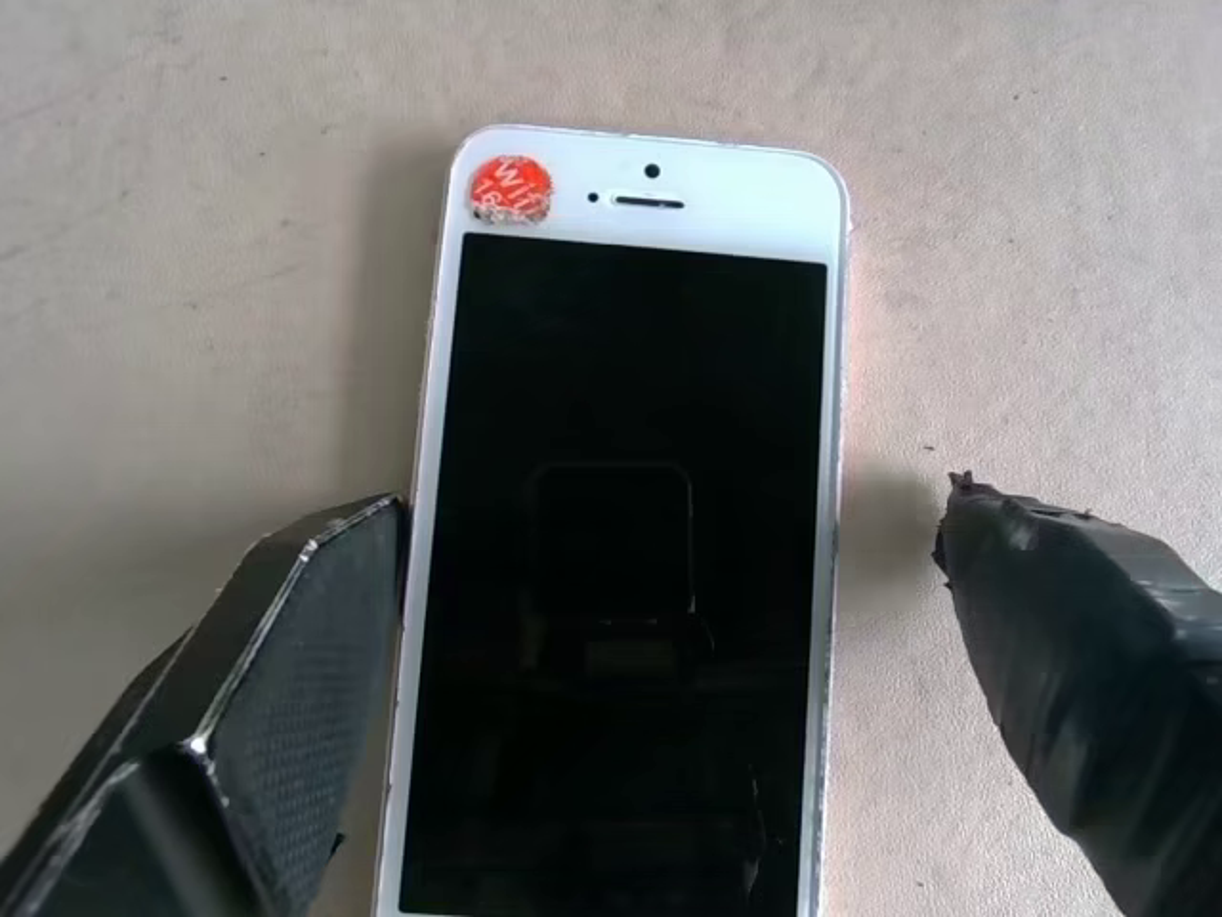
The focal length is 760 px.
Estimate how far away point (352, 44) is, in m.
0.110
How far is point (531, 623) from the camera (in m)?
0.098
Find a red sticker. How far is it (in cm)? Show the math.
Position in the image: (508, 190)
Edge pixels: (468, 190), (552, 190)
Span in the image = 552 - 468 = 84 px
Physical span ≈ 1.2 cm
Depth = focal length * physical span / span in the image = 760 * 1.2 / 84 = 10.9 cm
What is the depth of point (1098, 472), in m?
0.111
